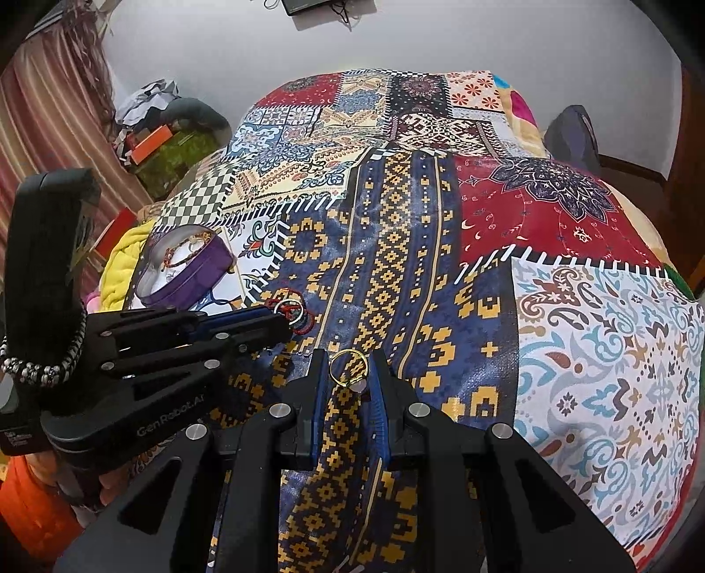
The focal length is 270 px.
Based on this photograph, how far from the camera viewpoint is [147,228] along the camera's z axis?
1.656 feet

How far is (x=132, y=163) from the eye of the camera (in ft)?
3.912

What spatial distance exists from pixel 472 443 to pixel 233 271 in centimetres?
23.2

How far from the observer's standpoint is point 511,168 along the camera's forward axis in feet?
0.584

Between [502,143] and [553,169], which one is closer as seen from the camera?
[553,169]

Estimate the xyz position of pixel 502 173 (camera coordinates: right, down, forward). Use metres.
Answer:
(0.131, -0.098, 0.183)

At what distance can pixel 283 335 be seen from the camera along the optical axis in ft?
0.536

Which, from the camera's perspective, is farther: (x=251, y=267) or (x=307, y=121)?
(x=307, y=121)

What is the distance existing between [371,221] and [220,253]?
0.138 meters

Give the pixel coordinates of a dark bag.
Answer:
(572, 132)

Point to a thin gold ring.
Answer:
(341, 362)

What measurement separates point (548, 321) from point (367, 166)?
0.200 meters

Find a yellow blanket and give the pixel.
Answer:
[122,264]

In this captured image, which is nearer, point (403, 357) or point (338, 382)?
point (403, 357)

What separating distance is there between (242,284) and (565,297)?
224mm

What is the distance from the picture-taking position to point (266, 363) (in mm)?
171

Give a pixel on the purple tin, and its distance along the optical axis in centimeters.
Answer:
[200,268], 21.7 centimeters

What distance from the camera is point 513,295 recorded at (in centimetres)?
10.3

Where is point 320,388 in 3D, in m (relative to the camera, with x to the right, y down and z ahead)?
(-0.008, 0.034, 0.092)

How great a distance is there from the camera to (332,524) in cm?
9.4

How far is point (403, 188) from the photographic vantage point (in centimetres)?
21.2
